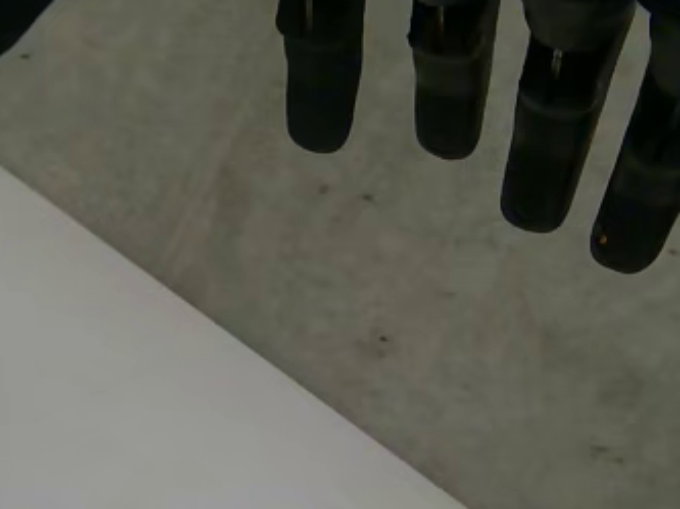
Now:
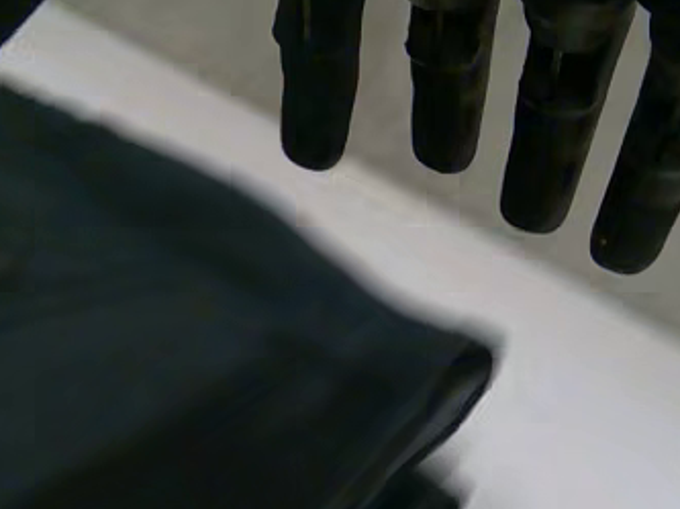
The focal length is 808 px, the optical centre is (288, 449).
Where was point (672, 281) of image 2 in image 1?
[525, 392]
